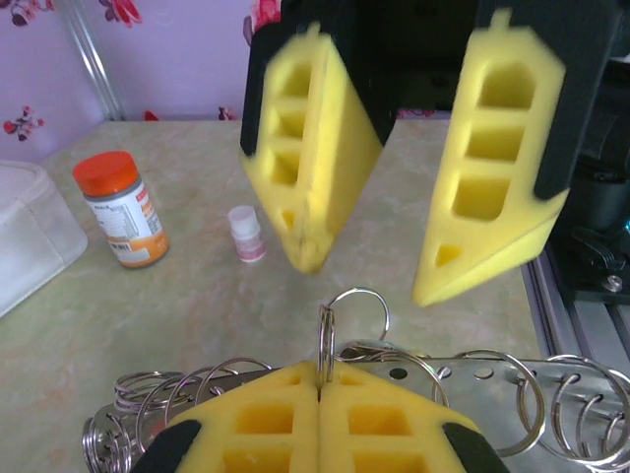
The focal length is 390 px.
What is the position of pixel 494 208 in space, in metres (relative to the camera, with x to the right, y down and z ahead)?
(0.041, -0.006, 0.088)

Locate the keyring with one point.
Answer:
(413, 372)

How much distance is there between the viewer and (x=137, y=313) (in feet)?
1.14

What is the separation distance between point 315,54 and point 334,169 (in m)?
0.03

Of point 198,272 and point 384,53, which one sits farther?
point 198,272

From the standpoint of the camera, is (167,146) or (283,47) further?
(167,146)

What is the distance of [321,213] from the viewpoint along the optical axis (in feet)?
0.37

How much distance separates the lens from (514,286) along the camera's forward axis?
1.071ft

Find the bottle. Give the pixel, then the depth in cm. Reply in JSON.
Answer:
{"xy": [123, 209], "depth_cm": 35.2}

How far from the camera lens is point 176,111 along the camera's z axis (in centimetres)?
78.4

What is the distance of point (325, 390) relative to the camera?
75 mm

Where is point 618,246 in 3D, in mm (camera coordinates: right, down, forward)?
(265, 9, 334)

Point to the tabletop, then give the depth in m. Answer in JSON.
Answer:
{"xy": [148, 325], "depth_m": 0.334}

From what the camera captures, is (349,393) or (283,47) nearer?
(349,393)

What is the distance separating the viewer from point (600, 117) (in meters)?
0.28

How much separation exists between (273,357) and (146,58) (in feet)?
2.20

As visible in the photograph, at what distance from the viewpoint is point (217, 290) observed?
14.21 inches

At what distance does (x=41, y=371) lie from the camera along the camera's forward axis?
0.31 m

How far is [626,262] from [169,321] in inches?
15.54

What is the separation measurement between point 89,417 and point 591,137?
0.42 meters
